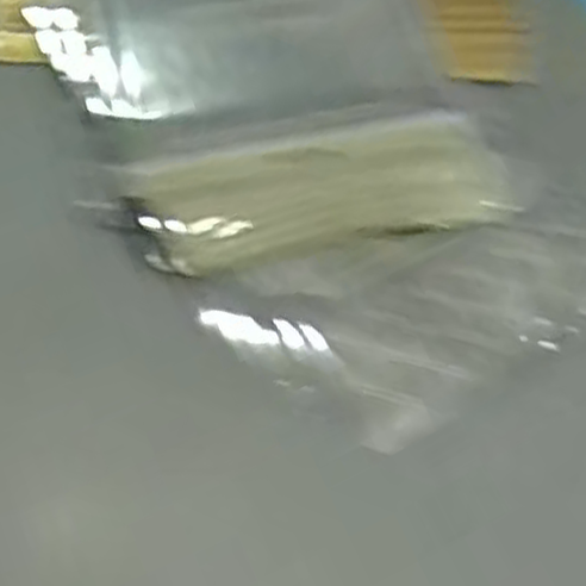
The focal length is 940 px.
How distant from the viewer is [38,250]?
1.466 feet

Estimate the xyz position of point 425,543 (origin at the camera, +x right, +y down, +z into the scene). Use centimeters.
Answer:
(5.6, 10.7, 41.1)

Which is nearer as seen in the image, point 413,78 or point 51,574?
point 51,574

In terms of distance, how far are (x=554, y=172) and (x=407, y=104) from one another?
86 mm

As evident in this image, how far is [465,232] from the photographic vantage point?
477mm

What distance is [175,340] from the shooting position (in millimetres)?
439

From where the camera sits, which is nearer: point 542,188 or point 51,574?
point 51,574

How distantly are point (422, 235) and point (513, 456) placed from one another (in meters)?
0.118

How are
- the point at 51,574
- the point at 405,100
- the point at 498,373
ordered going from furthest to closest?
the point at 405,100 > the point at 498,373 > the point at 51,574

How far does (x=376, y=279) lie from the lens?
0.450 metres

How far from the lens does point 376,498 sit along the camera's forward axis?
0.408 metres

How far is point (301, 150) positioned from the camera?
47.3cm

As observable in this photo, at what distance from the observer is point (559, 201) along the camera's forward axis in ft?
1.641

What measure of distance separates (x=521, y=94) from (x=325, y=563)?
288 millimetres

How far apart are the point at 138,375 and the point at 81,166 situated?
0.372ft

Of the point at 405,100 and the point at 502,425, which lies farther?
the point at 405,100

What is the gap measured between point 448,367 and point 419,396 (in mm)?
21

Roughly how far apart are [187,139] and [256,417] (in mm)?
150

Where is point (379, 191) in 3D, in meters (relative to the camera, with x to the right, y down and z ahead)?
(0.042, -0.050, 0.470)

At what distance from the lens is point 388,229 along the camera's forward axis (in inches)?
18.32

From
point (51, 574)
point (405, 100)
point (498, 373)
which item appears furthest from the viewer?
point (405, 100)

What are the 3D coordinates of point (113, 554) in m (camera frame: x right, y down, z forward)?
(-0.076, 0.111, 0.396)

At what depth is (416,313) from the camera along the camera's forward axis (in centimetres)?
44.3
